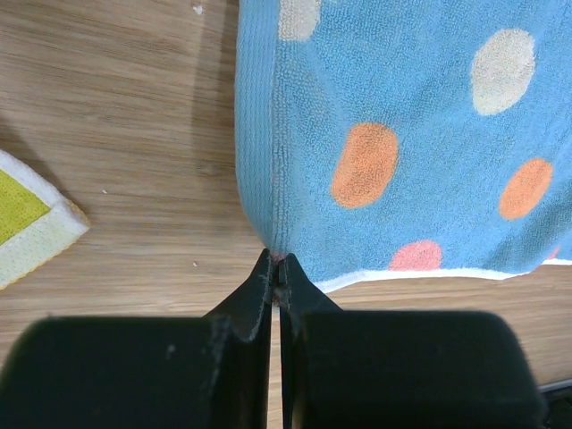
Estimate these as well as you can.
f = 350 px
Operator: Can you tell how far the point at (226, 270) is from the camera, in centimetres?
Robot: It's roughly 18.0 cm from the lens.
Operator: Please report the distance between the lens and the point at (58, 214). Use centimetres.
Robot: Depth: 13.5 cm.
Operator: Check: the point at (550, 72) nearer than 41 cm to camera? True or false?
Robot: True.
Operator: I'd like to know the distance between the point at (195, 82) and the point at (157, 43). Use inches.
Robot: I get 0.7 in.
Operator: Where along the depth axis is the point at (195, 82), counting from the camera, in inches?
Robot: 5.5 in.
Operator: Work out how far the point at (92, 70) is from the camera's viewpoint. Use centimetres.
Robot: It's roughly 12.5 cm from the lens.
